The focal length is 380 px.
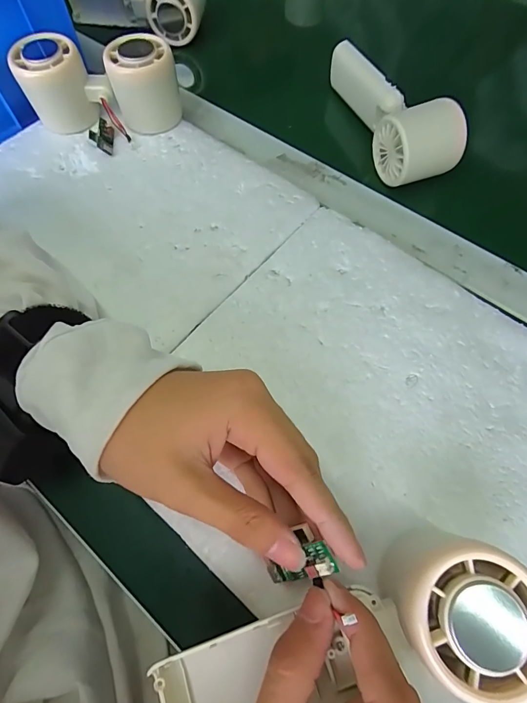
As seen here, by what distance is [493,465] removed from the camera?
0.739 ft

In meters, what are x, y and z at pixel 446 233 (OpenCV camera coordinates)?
(0.147, -0.095, 0.307)

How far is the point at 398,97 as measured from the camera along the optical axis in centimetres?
31.9

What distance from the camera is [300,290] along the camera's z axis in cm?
27.9

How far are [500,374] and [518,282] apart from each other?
0.09 m

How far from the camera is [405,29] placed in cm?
70.4

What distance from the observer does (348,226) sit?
0.30 metres

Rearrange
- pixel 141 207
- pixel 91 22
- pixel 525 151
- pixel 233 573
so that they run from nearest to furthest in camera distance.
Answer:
pixel 233 573, pixel 141 207, pixel 91 22, pixel 525 151

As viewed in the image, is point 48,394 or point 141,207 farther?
point 141,207

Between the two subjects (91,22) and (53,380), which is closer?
(53,380)

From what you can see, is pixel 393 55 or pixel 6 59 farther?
pixel 393 55

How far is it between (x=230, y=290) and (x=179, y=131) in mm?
179

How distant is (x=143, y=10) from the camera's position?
0.41 metres

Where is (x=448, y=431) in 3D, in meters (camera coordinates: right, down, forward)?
(0.114, 0.049, 0.234)

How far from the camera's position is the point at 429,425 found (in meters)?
0.23

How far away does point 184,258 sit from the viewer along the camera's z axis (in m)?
0.29

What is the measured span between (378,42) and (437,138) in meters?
0.61

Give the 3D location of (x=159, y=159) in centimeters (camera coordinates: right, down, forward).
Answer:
(-9.2, -16.9, 33.5)

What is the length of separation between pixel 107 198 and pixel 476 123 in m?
0.58

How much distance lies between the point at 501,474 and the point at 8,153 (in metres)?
0.46

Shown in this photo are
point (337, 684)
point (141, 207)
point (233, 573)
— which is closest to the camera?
point (337, 684)

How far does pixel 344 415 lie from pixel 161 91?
313mm

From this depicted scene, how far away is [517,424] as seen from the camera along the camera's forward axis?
0.24m
